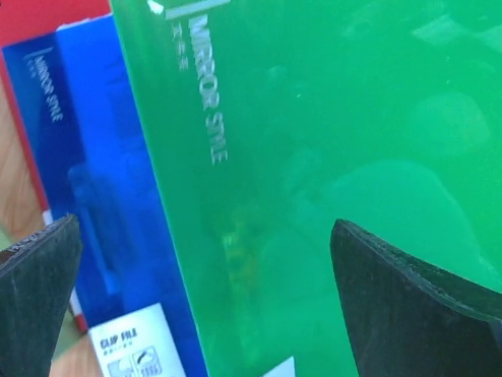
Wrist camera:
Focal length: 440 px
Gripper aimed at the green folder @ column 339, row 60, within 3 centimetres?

No.

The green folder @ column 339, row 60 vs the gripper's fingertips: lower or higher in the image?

Higher.

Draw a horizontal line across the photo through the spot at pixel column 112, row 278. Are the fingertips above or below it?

Above.

